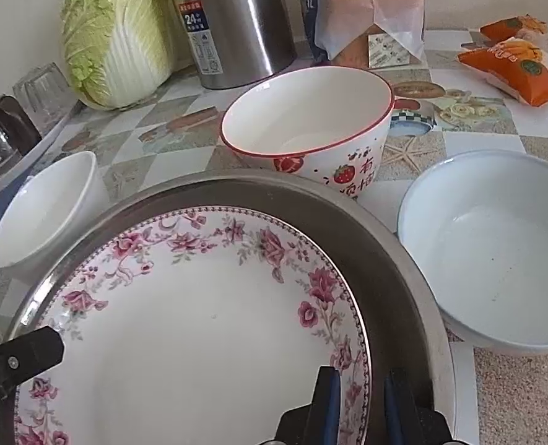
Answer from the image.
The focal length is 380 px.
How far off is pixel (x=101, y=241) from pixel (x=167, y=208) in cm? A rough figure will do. I get 5 centimeters.
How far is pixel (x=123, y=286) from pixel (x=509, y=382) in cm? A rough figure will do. They're about 21 centimeters apart.
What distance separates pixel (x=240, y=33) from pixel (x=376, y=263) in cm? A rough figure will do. I'd say 35 centimeters.
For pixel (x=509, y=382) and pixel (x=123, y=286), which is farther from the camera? Pixel (x=123, y=286) is further.
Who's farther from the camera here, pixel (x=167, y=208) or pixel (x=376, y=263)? Pixel (x=167, y=208) sits farther back.
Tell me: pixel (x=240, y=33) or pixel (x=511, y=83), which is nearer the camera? Pixel (x=511, y=83) is nearer.
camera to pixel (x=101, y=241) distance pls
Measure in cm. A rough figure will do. 21 centimeters, roughly.
